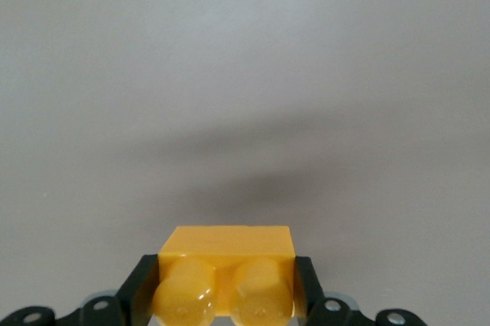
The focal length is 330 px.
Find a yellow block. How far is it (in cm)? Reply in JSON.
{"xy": [219, 270], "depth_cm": 14.1}
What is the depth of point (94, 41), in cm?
36.6
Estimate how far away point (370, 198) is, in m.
0.414
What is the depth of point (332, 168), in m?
0.405
